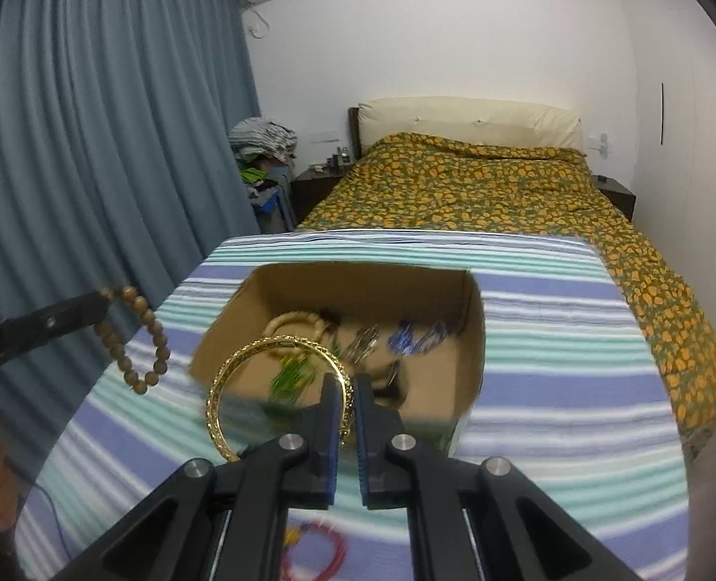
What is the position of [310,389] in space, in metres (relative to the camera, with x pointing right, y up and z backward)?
(-0.054, -0.113, -0.332)

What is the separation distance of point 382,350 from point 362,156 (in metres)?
2.120

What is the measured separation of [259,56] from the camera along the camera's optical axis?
1.876 metres

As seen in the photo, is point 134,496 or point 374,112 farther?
point 374,112

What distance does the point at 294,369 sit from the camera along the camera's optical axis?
0.358 meters

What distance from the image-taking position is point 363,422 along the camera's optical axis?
8.8 cm

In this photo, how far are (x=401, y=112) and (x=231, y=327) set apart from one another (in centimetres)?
202.9

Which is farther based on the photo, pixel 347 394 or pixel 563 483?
pixel 563 483

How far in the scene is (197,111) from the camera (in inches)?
55.13

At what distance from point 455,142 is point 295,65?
1.383m

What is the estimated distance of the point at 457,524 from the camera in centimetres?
4.8

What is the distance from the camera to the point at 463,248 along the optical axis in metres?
0.543

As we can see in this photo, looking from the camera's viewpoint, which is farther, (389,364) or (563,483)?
(389,364)

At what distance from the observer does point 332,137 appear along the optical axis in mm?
2252

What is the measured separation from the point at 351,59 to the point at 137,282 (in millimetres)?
2061

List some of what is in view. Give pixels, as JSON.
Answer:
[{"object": "cardboard box", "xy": [470, 349]}]

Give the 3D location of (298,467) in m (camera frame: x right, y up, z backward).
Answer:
(-0.015, -0.046, -0.069)

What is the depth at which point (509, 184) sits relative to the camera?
62.18 inches
